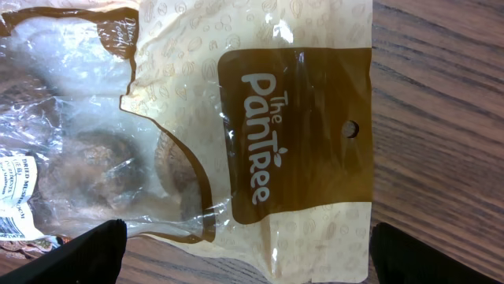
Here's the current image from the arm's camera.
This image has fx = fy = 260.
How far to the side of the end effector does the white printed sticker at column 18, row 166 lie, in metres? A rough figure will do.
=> Left by 0.11 m
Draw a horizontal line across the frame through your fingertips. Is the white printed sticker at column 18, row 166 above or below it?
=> Above
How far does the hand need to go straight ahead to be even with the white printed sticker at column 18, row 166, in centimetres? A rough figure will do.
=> Roughly 4 cm
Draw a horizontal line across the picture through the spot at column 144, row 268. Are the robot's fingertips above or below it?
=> Above
